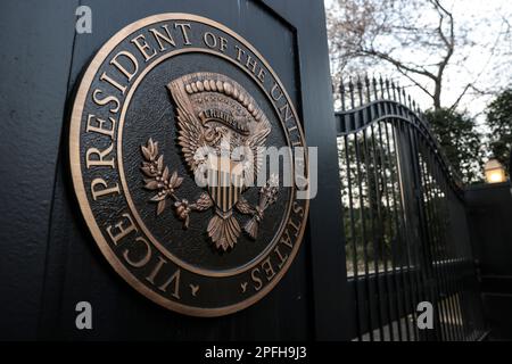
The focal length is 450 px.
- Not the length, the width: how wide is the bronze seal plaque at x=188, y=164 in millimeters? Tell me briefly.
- The bronze seal plaque at x=188, y=164 is roughly 608 mm across.
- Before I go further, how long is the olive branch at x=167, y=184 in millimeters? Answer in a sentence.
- The object referred to as the olive branch at x=167, y=184 is roughly 165 mm long.
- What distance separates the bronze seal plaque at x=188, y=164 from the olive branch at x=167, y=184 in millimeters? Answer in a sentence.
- The direct distance between the bronze seal plaque at x=188, y=164 and the olive branch at x=167, y=184 works out to 66 mm.
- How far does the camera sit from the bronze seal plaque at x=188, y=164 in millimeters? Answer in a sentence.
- The distance between the lens and the bronze seal plaque at x=188, y=164 is 896 mm.
